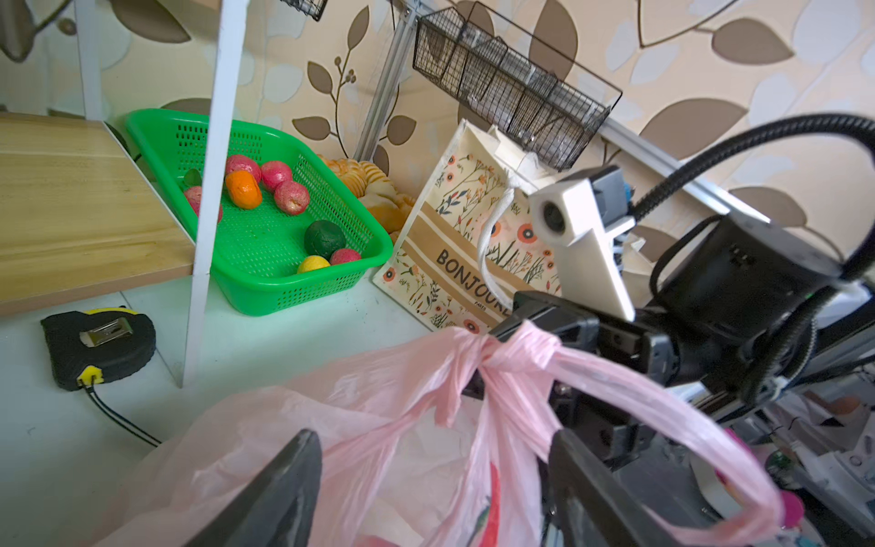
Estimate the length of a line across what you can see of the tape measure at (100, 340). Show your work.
Actual size ≈ 6.8 cm
Edges: (94, 310), (110, 381)
Apparent size = sqrt((110 - 94)^2 + (381 - 310)^2) = 73 px
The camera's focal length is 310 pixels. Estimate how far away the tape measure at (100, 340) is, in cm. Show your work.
Distance from the camera = focal length * actual size / apparent size = 310 * 6.8 / 73 = 28.9 cm
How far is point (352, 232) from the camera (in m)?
0.555
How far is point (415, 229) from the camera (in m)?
0.510
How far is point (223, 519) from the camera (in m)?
0.061
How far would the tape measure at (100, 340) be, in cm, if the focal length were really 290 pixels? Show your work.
Distance from the camera = focal length * actual size / apparent size = 290 * 6.8 / 73 = 27.0 cm
